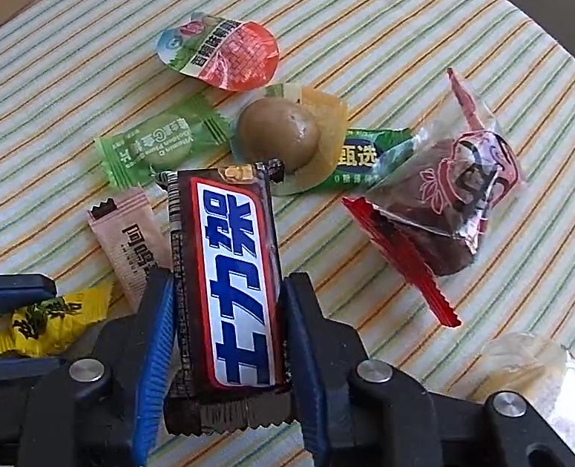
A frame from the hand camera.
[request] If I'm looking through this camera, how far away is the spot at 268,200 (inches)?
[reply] Looks like 4.7 in.
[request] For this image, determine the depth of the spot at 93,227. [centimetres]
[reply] The depth is 14.2 cm.
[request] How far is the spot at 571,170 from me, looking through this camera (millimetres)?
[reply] Looks like 165 mm.
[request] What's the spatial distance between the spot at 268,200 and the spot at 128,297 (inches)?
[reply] About 2.2 in, straight-line.
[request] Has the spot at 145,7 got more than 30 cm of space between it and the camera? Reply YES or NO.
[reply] NO
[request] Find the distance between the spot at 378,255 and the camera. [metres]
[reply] I'd estimate 0.150 m.
